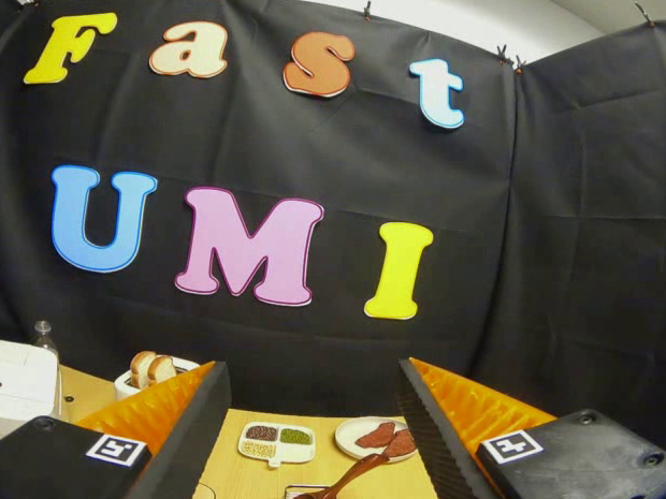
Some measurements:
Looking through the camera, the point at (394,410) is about 37.8 in away.
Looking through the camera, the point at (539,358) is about 32.0 in away.
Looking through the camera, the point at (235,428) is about 26.4 in away.
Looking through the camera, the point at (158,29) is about 29.8 in away.
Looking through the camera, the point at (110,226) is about 30.9 in away.
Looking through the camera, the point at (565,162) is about 34.4 in away.
